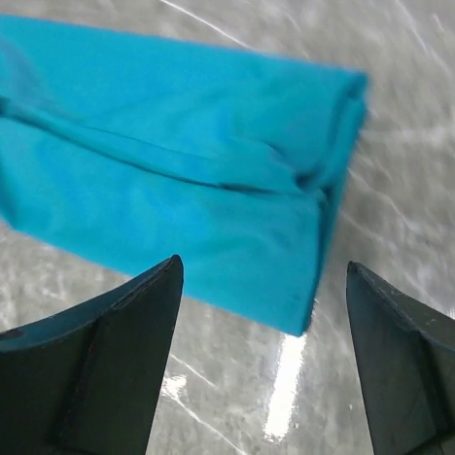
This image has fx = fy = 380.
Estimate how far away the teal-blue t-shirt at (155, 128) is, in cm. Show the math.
True size ≈ 21.7 cm
Edges: (130, 274), (171, 40)
Size in pixels = sqrt((171 - 130)^2 + (274 - 40)^2) = 238 px
Depth = focal length * true size / size in pixels = 380 * 21.7 / 238 = 34.6 cm
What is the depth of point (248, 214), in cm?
30.8
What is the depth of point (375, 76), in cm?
29.9
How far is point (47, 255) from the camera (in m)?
0.37
